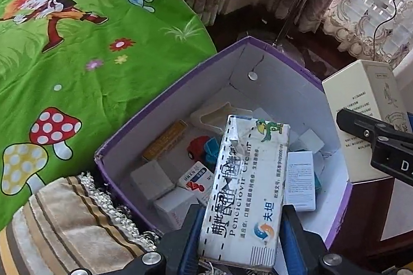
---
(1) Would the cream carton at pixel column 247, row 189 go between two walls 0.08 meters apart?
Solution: Yes.
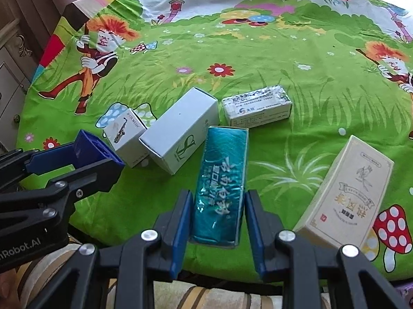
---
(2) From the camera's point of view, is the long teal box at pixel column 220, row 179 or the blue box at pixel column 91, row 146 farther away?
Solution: The blue box sits farther back.
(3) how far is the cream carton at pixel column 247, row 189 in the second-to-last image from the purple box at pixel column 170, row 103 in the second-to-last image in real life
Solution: Close to 0.220 meters.
